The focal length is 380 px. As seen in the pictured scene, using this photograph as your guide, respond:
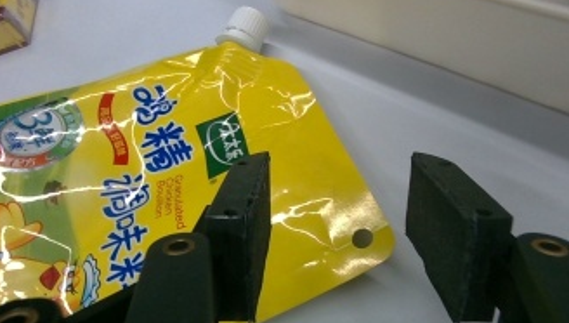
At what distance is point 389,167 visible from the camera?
146mm

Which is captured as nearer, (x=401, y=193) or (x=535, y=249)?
(x=535, y=249)

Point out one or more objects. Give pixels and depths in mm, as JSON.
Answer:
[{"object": "white screw cap", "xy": [241, 26], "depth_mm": 182}]

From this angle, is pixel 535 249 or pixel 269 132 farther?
pixel 269 132

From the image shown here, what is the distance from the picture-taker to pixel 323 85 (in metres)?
0.177

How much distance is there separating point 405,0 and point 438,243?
0.100 meters

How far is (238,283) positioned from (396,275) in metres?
0.071

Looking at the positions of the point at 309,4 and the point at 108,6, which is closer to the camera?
the point at 309,4

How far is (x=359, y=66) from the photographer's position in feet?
0.584

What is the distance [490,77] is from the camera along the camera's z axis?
144 millimetres

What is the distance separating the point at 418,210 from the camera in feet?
0.290

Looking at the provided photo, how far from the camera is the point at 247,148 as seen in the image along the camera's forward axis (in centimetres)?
15.7

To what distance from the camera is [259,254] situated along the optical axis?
0.264ft

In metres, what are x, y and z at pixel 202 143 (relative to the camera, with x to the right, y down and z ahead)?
(-0.035, -0.008, 0.165)

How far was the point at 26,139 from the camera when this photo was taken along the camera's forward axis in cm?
17.0

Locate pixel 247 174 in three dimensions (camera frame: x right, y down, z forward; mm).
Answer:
(-8, 3, 88)

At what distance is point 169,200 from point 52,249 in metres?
0.046

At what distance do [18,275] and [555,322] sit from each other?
0.163m
